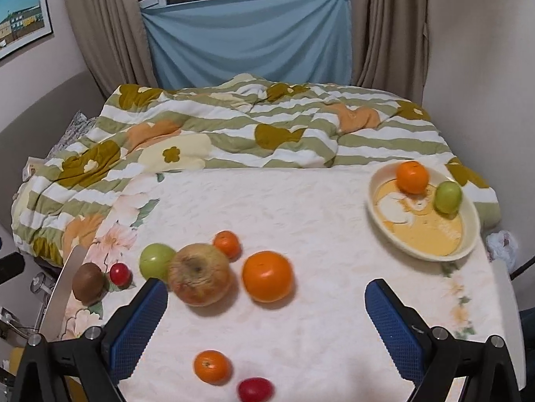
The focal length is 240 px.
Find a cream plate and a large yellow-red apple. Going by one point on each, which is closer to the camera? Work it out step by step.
Cream plate: pixel (467, 229), depth ≈ 27.1 cm
Large yellow-red apple: pixel (200, 274), depth ≈ 23.7 cm
Compare the depths: 23.7 < 27.1
Answer: large yellow-red apple
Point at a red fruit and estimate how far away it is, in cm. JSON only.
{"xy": [255, 390], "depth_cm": 18.2}
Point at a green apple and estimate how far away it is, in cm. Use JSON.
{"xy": [448, 198], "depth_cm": 28.3}
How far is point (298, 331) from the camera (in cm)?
24.0
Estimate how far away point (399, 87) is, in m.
1.176
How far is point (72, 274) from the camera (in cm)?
28.5
